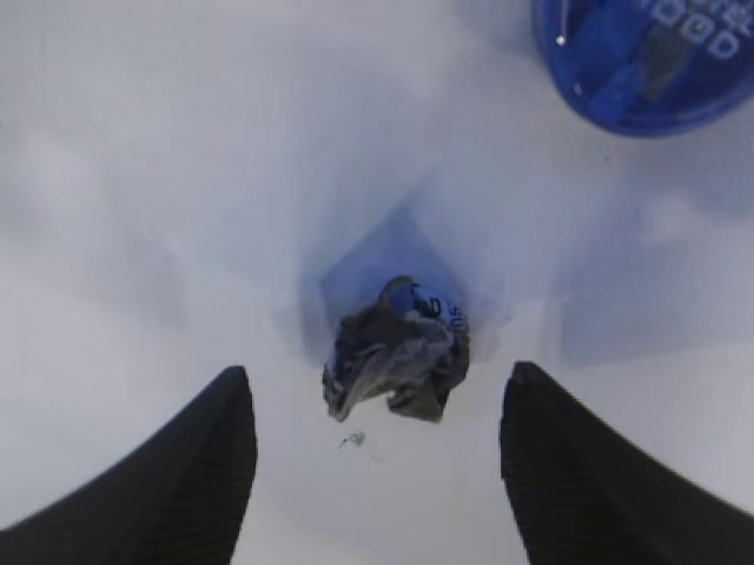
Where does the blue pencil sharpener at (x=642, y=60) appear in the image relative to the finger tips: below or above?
above

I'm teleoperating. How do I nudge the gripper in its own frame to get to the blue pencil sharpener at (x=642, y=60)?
1.4 inches right, 2.6 inches up and 0.7 inches back

